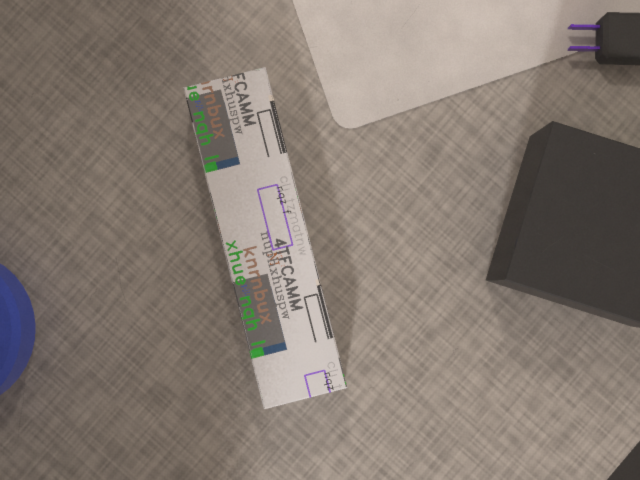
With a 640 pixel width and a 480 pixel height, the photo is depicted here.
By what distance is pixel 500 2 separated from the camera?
557 millimetres

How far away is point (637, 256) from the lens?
1.633ft

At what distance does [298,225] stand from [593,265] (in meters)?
0.160

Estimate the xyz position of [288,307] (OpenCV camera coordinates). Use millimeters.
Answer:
(-17, 37, 511)

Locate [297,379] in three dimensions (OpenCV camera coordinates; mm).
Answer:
(-12, 76, 509)

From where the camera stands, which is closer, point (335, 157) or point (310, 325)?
point (310, 325)

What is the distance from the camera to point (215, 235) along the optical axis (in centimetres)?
55.1

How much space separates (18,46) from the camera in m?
0.556

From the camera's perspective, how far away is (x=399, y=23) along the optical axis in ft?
1.823

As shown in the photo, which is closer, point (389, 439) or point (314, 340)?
point (314, 340)

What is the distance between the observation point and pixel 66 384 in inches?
21.52

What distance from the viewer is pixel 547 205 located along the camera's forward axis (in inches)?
19.63

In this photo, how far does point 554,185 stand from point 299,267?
0.144 m

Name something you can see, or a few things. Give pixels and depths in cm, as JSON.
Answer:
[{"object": "box", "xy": [265, 238], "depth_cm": 51.2}]

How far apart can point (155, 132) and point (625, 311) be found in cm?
28.5

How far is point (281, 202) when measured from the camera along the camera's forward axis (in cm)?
51.3

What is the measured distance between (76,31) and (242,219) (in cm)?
15.9
